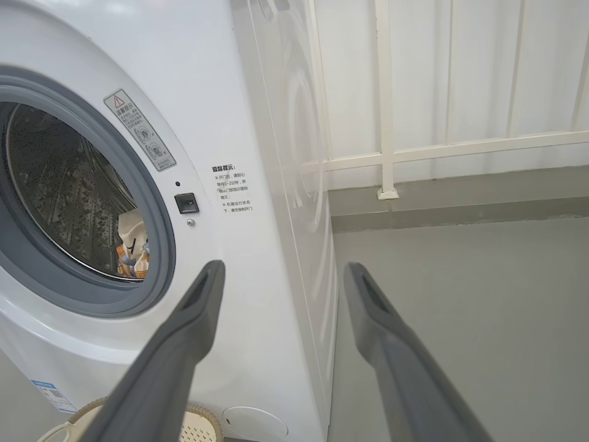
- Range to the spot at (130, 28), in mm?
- About 220 mm from the camera.
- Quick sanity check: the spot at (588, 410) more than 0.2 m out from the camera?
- yes
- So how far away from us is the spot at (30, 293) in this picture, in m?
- Maybe 0.422 m.
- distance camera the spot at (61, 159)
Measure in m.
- I'd estimate 0.564 m.
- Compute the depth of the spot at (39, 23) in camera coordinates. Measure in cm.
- Close to 23.3 cm.
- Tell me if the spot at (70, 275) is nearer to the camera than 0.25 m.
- no
